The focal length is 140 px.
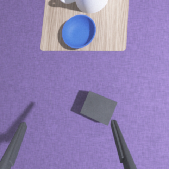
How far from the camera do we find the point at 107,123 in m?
0.310

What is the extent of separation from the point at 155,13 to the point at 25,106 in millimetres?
422

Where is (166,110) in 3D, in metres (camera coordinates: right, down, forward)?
(0.186, 0.058, 0.328)

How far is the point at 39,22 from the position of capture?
41.7 centimetres

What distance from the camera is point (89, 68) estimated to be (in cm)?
37.3

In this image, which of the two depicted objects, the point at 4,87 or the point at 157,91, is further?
the point at 4,87

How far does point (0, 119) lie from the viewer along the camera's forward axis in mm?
410

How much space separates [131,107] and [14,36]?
398 millimetres

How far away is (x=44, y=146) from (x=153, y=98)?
303 millimetres

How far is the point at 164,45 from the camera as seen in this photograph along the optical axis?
1.123ft

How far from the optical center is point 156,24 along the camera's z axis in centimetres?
35.1

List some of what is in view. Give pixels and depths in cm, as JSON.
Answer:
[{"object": "block", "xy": [98, 107], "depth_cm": 31.8}, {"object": "bowl", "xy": [79, 31], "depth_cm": 38.3}]

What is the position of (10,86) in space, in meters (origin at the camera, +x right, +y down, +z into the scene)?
(-0.221, 0.007, 0.414)

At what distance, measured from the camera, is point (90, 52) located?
37.6 centimetres

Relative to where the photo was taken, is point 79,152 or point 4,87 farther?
point 4,87

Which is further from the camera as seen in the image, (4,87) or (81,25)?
(4,87)

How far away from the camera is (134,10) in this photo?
365mm

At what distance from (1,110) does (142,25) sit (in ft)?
1.498
